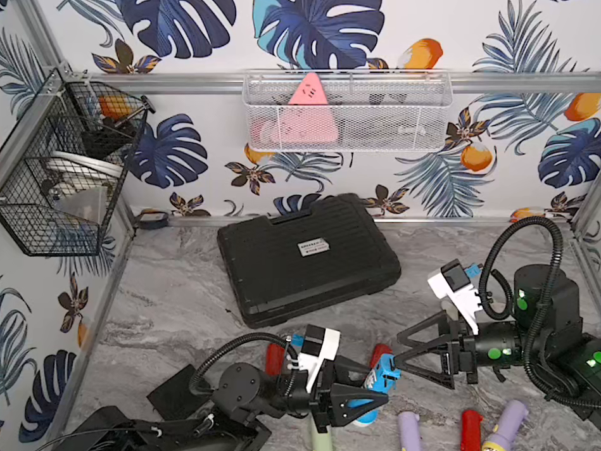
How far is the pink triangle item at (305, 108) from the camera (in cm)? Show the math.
Physical size ≈ 13.1 cm
Edge pixels: (305, 73), (305, 144)
Size in pixels = 144 − 73 = 71 px
Focal length ≈ 470 px
Depth = focal length × physical size / size in pixels = 470 × 13.1 / 71 = 86.7 cm
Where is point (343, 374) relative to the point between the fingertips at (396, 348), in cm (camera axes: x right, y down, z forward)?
-7.1, 4.4, 3.9
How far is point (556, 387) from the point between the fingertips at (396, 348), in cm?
20.2
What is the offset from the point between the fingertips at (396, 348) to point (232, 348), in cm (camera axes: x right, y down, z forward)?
-20.7, -1.3, -8.4
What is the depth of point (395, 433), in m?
0.882
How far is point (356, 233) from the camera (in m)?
1.119
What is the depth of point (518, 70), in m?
0.953
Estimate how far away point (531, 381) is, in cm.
55.2
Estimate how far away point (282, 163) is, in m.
1.151
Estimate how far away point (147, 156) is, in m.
1.129
